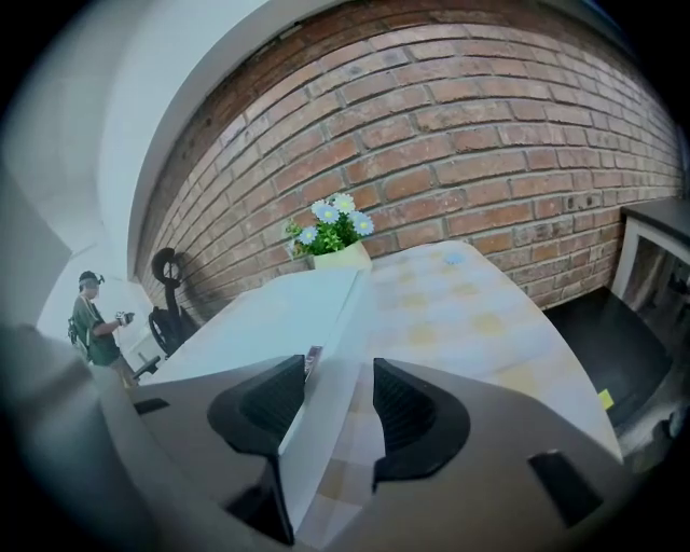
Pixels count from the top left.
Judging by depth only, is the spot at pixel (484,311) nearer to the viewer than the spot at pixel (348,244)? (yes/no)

yes

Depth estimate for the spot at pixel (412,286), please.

10.0 inches

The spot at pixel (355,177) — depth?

13.0 inches

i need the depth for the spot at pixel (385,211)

13.8 inches

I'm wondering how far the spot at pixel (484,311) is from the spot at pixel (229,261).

28.9 inches

